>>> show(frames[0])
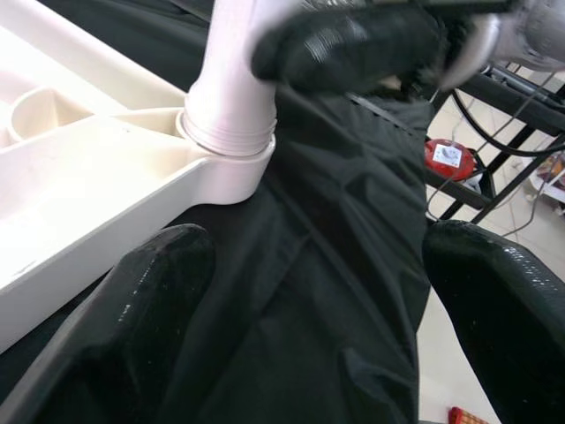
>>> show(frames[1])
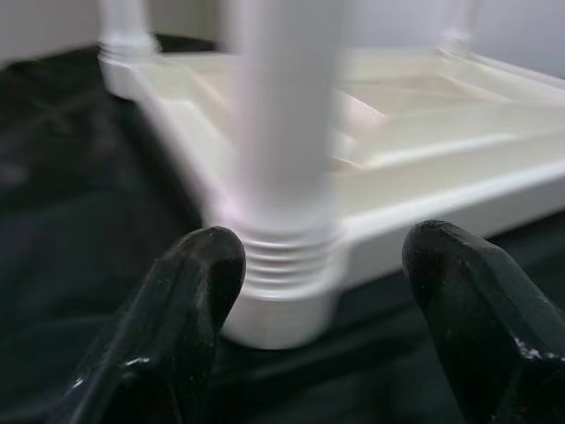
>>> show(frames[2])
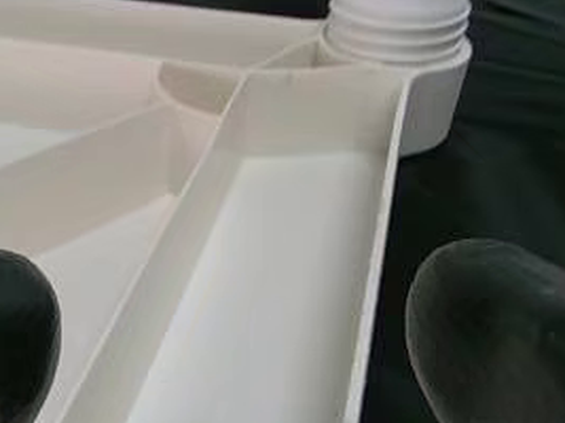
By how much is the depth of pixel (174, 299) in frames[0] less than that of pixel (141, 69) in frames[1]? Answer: 0.287 m
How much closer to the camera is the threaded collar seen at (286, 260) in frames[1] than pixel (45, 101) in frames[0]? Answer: 0.061 m
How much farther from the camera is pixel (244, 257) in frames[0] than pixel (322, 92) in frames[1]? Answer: 0.071 m
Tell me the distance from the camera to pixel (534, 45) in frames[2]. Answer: 0.423 m
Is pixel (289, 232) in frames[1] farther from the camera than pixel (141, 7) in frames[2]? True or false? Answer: false
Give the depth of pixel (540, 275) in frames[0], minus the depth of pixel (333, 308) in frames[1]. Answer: -0.100 m
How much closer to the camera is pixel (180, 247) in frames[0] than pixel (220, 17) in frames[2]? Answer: 0.221 m
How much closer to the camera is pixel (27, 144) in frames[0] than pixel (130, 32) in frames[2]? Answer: 0.146 m
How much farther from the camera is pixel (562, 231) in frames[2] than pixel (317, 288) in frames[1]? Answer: 0.150 m
